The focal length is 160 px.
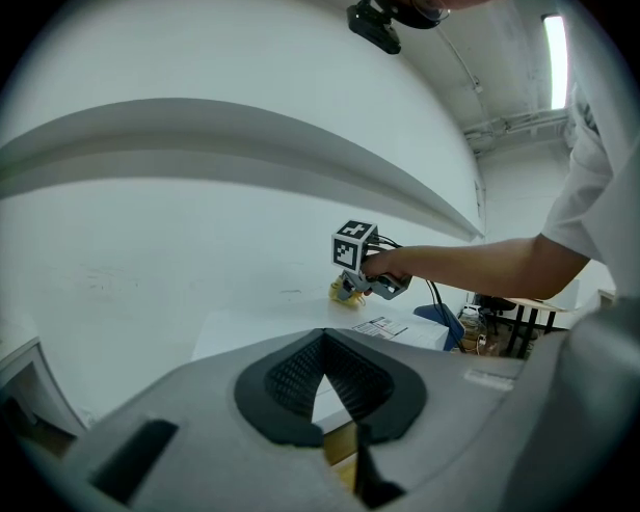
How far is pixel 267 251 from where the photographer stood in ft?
1.603

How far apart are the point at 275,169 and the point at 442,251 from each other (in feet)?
1.695

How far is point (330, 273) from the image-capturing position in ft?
2.012

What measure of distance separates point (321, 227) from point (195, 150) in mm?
499

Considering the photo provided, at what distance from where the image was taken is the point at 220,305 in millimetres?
424

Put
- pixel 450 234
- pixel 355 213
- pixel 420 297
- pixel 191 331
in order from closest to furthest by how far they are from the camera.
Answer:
pixel 191 331 → pixel 355 213 → pixel 420 297 → pixel 450 234

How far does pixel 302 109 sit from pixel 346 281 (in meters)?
0.483

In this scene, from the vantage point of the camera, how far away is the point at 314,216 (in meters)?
0.559

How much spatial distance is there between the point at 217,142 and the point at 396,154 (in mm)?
668

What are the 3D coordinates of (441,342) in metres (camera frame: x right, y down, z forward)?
(0.242, 0.172, 0.246)

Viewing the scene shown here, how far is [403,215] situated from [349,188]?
411 millimetres

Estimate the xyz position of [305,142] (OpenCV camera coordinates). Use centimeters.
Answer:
(-4.5, -37.5, 45.2)

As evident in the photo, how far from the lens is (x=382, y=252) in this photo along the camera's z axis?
0.947 feet

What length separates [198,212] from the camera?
1.248ft

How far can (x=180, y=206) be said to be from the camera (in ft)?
1.153

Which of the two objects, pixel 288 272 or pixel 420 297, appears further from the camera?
pixel 420 297

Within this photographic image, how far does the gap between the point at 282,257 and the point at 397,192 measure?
71.1cm

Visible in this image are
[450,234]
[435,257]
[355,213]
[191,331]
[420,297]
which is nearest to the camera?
[435,257]

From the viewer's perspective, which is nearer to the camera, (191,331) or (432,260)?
(432,260)

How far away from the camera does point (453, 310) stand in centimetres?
151.0

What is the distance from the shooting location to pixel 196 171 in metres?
0.362

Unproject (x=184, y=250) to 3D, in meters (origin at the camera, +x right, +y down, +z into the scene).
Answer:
(-0.390, -0.015, 0.368)

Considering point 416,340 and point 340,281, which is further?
point 340,281
